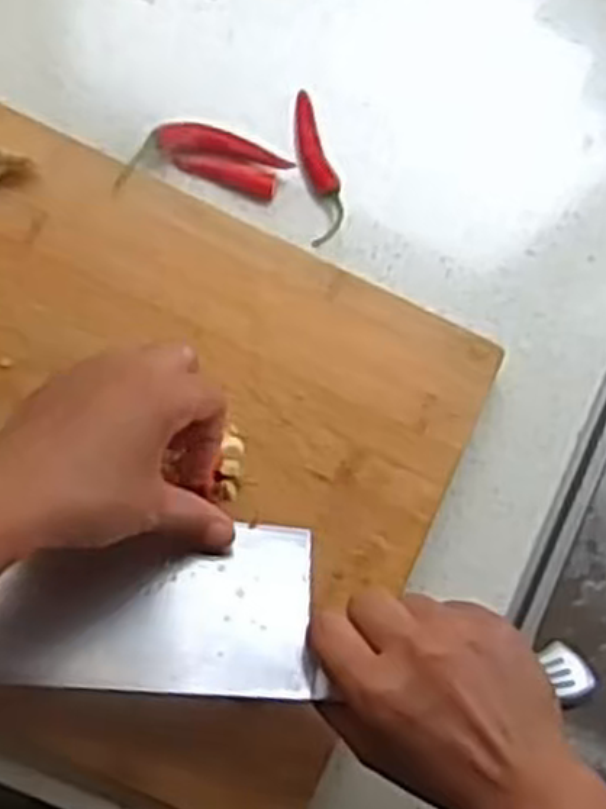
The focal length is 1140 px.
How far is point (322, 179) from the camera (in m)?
0.572
